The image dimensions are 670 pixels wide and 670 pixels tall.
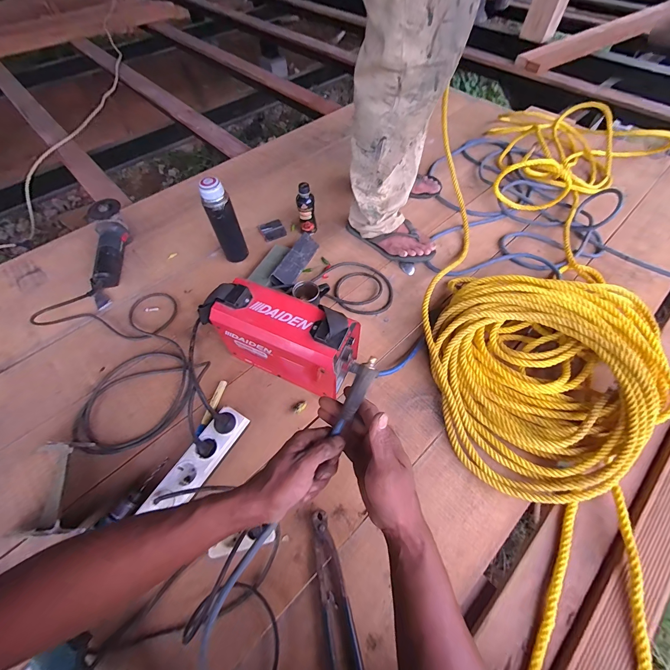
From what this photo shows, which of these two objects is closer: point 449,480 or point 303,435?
point 303,435

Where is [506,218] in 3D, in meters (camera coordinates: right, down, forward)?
(0.521, -0.355, 0.926)

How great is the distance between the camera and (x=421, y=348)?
70.7cm

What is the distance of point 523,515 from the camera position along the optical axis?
0.532m

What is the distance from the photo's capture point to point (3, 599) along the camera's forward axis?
0.824 feet

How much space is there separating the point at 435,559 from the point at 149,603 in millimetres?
469

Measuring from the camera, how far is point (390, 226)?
84.0cm

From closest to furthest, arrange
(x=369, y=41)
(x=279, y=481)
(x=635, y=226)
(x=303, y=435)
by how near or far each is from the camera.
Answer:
(x=279, y=481) → (x=303, y=435) → (x=369, y=41) → (x=635, y=226)

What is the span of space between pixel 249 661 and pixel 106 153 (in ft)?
6.097

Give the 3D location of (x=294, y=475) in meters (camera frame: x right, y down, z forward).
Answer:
(-0.043, 0.151, 0.326)

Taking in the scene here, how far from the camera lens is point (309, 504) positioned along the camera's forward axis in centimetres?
54.7

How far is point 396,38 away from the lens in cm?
52.4

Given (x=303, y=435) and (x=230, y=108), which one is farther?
(x=230, y=108)

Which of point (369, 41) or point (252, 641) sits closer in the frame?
point (252, 641)

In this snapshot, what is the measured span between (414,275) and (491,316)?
248 mm

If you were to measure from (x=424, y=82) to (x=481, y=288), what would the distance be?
1.400 feet

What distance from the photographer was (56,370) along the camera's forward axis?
697 mm

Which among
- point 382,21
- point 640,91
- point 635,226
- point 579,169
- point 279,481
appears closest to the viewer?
point 279,481

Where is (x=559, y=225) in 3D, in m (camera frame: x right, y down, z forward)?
(0.657, -0.322, 0.892)

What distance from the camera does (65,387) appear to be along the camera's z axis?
0.670 meters

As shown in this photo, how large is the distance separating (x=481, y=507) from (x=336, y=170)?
1116 millimetres

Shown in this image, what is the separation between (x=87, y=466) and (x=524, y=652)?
776 mm

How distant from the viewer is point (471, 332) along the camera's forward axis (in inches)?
26.22
